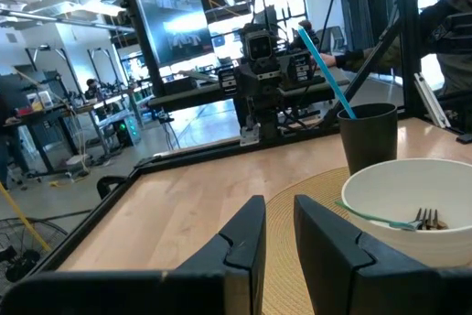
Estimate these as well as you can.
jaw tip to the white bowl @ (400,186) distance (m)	0.317
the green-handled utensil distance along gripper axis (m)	0.131
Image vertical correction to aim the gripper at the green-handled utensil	down
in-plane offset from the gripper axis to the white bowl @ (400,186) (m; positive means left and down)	(-0.178, 0.110)
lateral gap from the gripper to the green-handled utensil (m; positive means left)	-0.131
